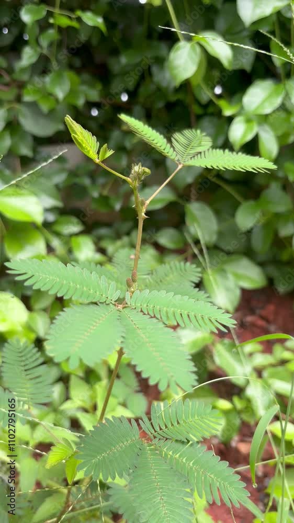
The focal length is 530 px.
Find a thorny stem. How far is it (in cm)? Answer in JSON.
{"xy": [139, 225], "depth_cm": 29.8}
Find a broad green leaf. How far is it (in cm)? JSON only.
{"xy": [259, 438], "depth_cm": 29.7}
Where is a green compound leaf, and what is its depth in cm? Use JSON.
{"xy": [64, 280], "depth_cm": 26.4}
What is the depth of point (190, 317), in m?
0.260
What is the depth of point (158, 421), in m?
0.293
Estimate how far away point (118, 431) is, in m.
0.279
